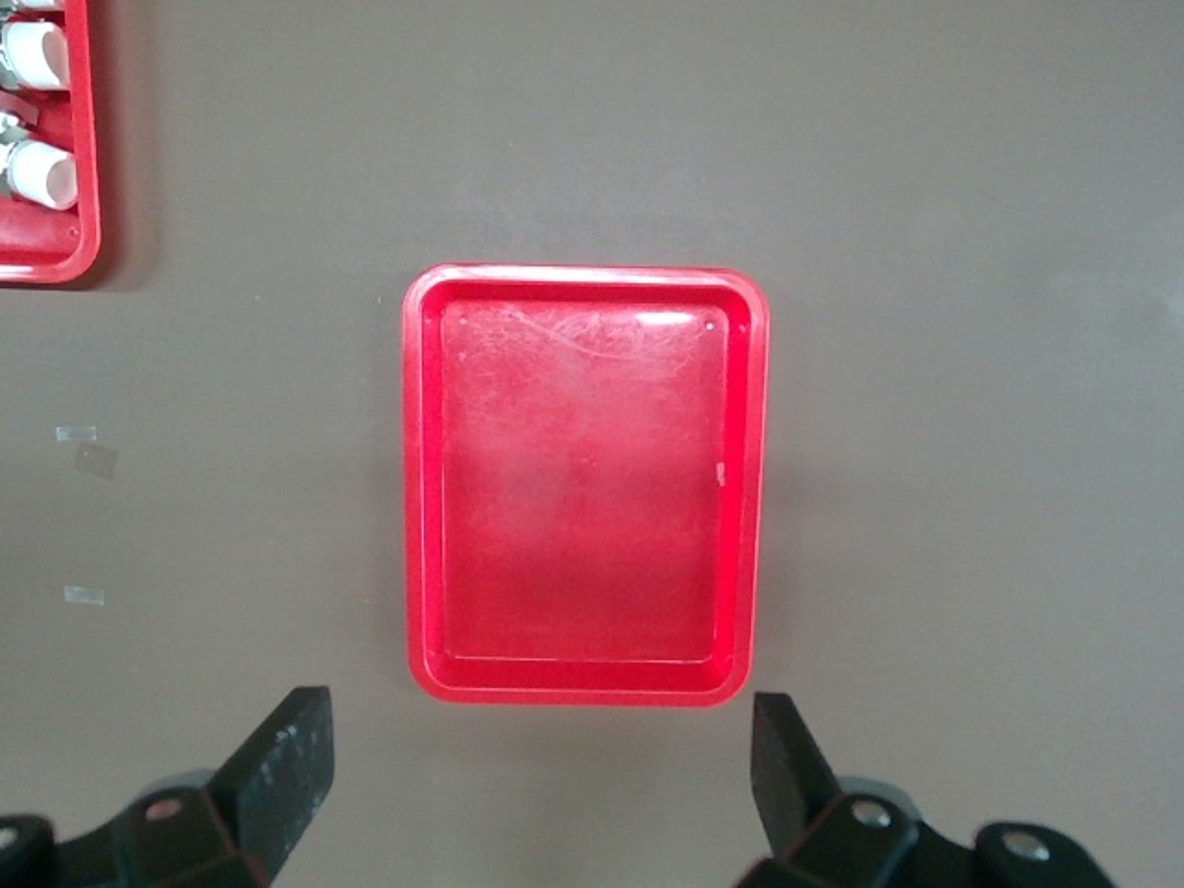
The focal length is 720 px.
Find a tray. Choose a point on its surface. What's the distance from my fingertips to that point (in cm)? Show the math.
Where the fingertips would meet: pixel (549, 707), depth ≈ 16.4 cm
Tray: pixel (585, 402), depth ≈ 55.2 cm
Ahead = object depth − fingertip depth = 55.2 − 16.4 = 38.8 cm
Right of the fingertips ≈ 0.2 cm
Down from the fingertips ≈ -9.4 cm
Distance = √(ahead² + right² + down²) = √(38.8² + 0.2² + (-9.4)²) = 39.9 cm
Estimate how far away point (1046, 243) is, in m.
0.535
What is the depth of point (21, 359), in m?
0.549
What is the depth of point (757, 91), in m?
0.521
